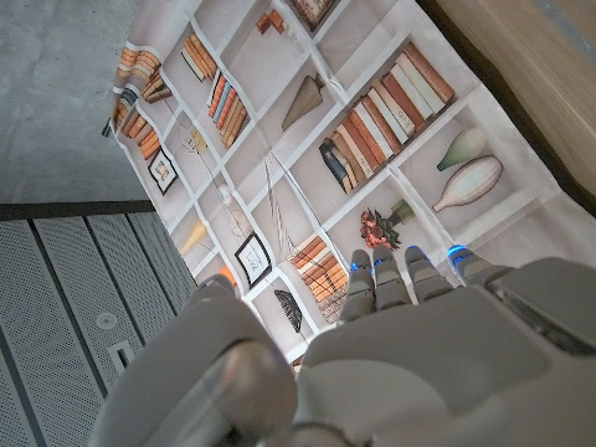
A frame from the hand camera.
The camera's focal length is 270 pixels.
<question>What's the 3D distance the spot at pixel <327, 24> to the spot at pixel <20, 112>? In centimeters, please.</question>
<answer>about 106 cm</answer>
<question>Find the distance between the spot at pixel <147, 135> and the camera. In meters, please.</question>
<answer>about 0.92 m</answer>
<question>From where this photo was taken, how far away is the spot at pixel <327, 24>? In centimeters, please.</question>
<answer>about 59 cm</answer>
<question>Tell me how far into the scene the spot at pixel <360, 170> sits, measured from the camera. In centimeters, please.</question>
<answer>about 56 cm</answer>
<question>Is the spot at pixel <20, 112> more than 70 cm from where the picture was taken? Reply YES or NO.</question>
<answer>YES</answer>
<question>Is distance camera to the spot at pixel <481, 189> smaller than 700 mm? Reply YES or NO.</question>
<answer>YES</answer>
